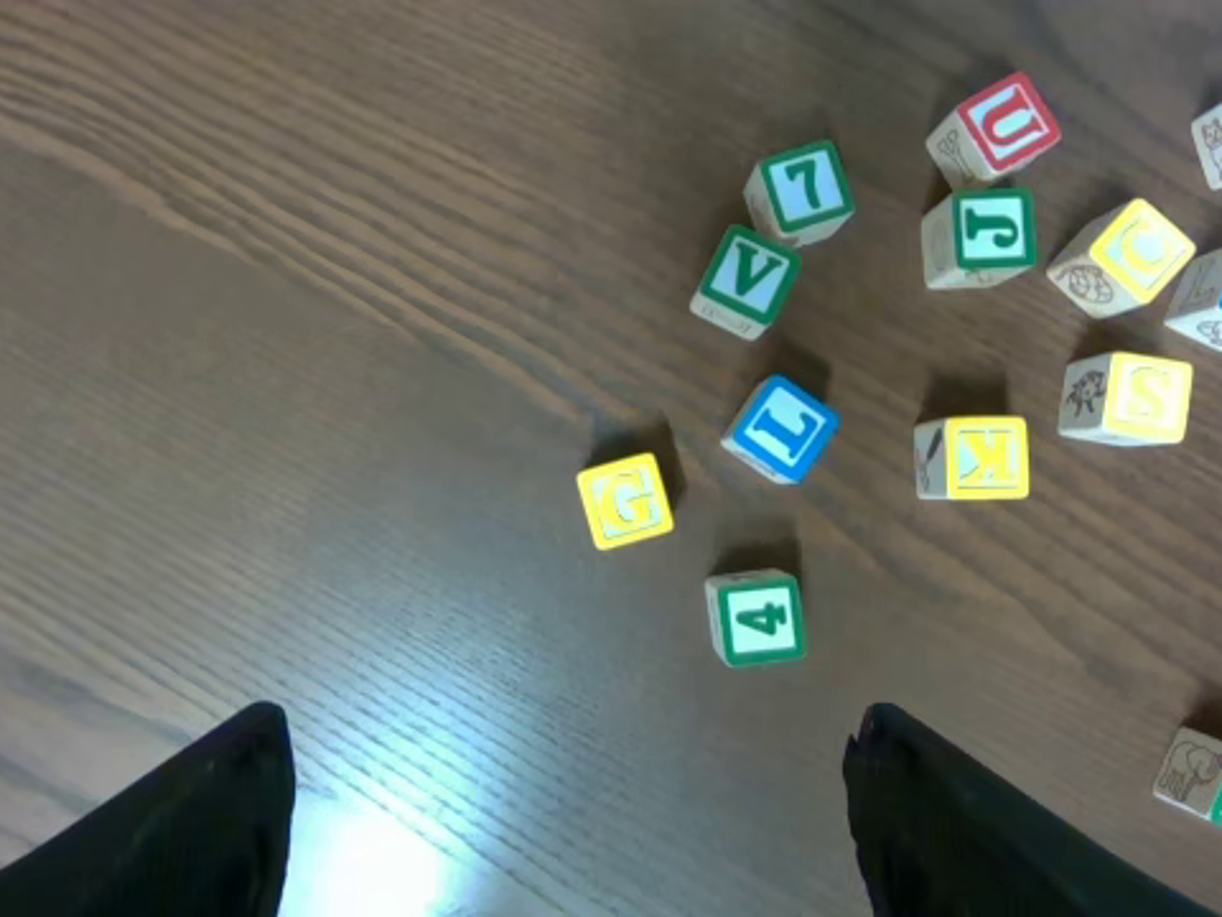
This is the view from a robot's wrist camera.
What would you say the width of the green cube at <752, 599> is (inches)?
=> 1.3 inches wide.
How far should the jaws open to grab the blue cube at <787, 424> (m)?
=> I'd say 0.033 metres.
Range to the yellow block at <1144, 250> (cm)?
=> Estimated at 30.5 centimetres.
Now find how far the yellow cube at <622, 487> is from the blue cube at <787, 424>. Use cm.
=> It's about 6.6 centimetres.
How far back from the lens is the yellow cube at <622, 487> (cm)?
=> The camera is 30.7 centimetres from the yellow cube at <622, 487>.
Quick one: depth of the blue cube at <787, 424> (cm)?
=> It's about 30.7 centimetres away.
